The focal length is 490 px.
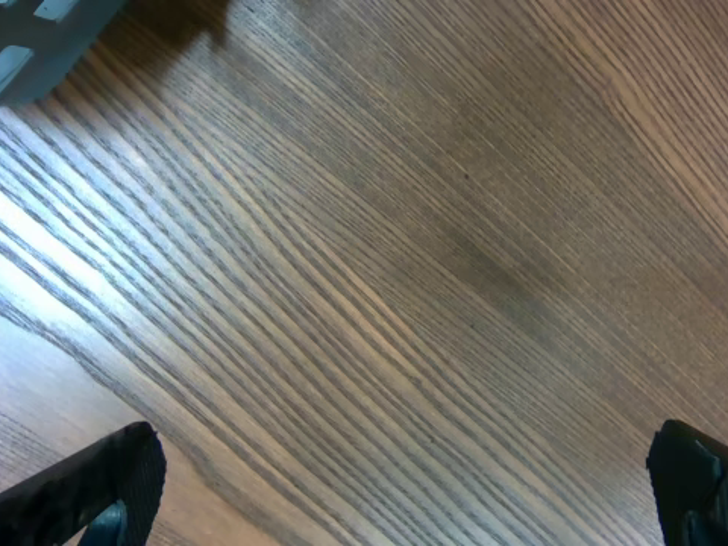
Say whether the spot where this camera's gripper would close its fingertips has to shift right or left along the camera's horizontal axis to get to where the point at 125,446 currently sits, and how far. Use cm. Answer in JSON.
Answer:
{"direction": "left", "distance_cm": 4.9}

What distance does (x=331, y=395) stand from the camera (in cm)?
22.6

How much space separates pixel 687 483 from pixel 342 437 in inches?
6.74

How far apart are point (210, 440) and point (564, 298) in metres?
0.174

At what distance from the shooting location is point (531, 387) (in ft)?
0.729

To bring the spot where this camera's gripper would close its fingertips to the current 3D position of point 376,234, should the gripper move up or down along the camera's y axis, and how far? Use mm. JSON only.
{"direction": "up", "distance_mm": 50}

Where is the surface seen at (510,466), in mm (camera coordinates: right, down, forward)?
(71, 94, 232)

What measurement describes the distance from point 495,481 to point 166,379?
0.529 feet

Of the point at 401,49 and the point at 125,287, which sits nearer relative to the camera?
the point at 401,49

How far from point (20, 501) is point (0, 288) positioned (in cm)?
18.5

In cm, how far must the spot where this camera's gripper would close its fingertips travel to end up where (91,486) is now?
5.2

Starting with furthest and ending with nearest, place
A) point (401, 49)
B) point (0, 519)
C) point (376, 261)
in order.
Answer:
point (376, 261) → point (401, 49) → point (0, 519)

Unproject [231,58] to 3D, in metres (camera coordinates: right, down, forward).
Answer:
(-0.050, -0.082, 0.193)

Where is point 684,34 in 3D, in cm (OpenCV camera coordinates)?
(12.8, -9.6, 18.4)

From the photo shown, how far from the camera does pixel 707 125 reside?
0.630 feet

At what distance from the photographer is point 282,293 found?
0.215 meters

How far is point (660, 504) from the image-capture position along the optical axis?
0.087 m

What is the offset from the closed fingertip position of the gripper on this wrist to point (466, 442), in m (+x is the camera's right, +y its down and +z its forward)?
(0.041, 0.046, 0.135)

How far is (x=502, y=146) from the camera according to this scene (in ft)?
0.646

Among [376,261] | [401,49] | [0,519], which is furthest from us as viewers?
[376,261]

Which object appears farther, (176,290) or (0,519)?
(176,290)

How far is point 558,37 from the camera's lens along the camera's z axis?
0.186m

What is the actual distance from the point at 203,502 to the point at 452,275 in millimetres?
161

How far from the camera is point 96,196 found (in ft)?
0.683

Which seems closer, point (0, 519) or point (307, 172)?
point (0, 519)

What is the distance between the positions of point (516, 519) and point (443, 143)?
7.35 inches

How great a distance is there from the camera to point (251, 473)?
0.237m
